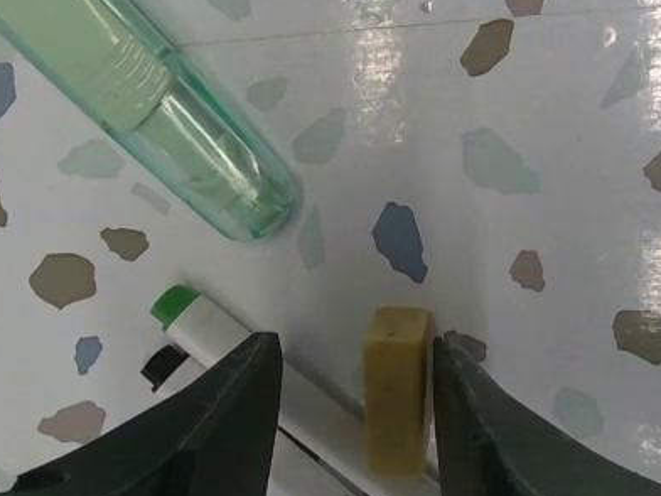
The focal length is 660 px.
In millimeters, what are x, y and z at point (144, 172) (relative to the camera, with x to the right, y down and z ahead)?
(-45, -18, 165)

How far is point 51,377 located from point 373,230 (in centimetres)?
9.8

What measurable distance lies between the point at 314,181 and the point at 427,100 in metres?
0.032

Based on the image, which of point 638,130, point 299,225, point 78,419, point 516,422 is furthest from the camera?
point 78,419

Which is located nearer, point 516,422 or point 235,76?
point 516,422

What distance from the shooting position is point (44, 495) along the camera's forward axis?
0.067m

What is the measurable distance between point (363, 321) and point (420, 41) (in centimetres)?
6.7

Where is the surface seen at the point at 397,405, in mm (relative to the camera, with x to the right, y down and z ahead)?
(15, 35, 146)

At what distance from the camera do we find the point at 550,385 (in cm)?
15.4

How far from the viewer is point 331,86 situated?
150 mm

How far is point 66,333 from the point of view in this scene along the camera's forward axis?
0.180m

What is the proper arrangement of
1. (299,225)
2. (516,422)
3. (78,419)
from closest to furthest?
(516,422)
(299,225)
(78,419)

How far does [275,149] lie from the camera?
0.513 feet

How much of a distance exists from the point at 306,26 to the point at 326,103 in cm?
1.8

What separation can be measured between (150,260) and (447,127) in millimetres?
81

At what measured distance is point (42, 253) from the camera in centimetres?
17.6

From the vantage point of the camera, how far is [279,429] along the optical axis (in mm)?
172

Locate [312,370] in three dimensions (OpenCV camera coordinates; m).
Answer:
(-0.004, 0.031, 0.167)

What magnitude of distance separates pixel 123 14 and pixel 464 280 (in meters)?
0.097

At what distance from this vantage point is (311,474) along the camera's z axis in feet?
0.564

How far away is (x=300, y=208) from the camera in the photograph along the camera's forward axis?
15.8 cm

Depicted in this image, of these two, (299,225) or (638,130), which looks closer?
(638,130)
